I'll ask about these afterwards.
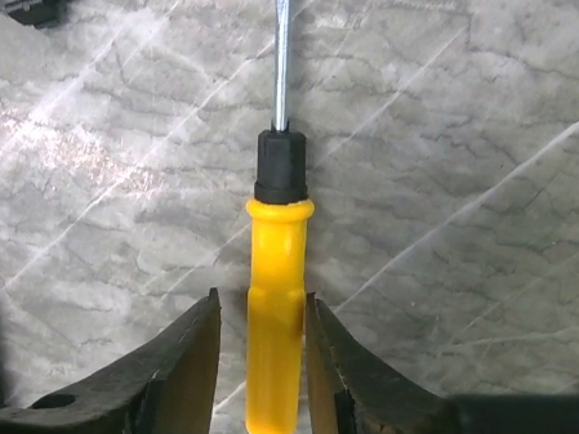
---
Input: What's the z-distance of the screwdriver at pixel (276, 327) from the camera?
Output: 5.7 in.
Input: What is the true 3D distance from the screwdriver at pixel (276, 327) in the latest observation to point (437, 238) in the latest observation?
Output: 2.2 in.
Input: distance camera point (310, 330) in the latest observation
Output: 5.4 in.
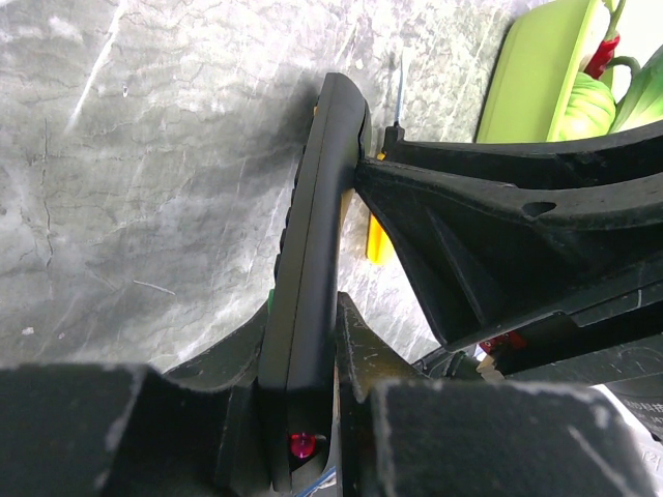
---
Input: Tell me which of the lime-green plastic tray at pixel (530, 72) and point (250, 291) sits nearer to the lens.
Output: Point (250, 291).
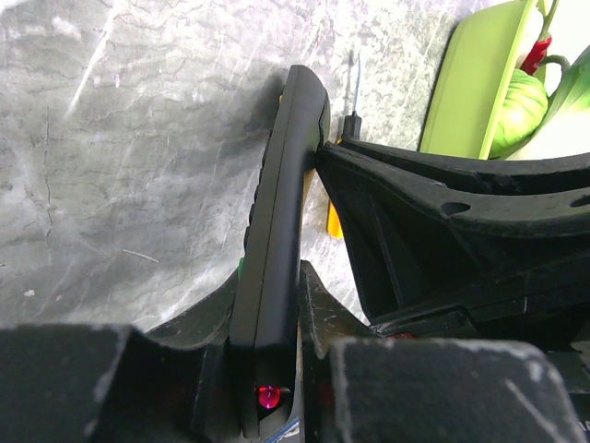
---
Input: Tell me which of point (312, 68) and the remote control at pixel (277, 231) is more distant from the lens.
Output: Point (312, 68).
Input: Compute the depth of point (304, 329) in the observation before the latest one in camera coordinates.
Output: 3.4 in.
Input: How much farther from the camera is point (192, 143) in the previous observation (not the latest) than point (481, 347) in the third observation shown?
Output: 5.3 in.
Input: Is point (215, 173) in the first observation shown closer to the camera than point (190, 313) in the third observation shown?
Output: No.
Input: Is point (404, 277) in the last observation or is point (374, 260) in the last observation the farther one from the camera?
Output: Point (374, 260) in the last observation.
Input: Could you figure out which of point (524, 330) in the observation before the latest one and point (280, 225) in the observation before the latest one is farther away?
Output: Point (280, 225) in the observation before the latest one.
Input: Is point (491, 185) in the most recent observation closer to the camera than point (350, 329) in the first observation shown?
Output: Yes.
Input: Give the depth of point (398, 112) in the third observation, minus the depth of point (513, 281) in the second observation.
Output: 9.0 in.
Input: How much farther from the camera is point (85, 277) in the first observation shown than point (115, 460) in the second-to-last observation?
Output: 5.0 in.
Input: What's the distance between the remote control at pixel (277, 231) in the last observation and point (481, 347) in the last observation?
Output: 2.7 in.
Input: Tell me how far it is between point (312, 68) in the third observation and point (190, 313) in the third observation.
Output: 7.7 in.
